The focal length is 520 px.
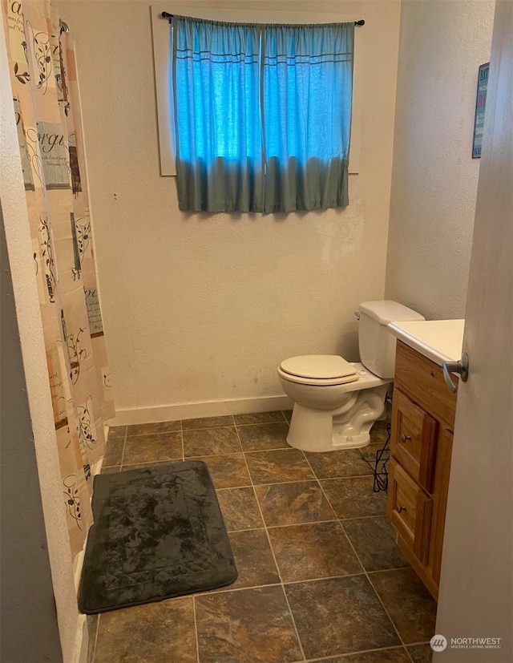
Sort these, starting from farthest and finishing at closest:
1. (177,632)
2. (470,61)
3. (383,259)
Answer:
(383,259) > (470,61) > (177,632)

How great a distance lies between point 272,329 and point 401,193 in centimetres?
105

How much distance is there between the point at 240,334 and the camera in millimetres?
3072

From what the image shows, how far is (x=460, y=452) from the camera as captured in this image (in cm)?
111

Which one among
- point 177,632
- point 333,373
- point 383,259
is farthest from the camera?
point 383,259

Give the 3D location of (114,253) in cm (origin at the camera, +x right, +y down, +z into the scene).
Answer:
(-77, -42, 282)

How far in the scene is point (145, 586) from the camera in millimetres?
1794

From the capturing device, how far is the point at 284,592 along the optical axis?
178 cm

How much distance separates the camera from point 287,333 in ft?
10.3

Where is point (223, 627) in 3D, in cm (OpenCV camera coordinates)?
(-10, 93, 164)

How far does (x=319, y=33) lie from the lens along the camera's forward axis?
2.68m

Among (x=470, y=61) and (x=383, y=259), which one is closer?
(x=470, y=61)

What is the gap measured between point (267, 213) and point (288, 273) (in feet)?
1.21

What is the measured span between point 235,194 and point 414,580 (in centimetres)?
201

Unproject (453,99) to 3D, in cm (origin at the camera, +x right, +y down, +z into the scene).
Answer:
(87, -102, 230)

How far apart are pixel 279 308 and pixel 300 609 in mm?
1724

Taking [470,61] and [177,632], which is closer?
[177,632]

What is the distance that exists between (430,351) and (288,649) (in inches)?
38.8

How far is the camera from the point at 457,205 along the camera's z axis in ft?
7.58

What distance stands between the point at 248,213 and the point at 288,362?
858 mm

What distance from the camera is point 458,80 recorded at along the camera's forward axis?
2254 mm

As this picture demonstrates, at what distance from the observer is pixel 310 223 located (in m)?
2.97

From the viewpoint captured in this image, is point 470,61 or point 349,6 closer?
point 470,61
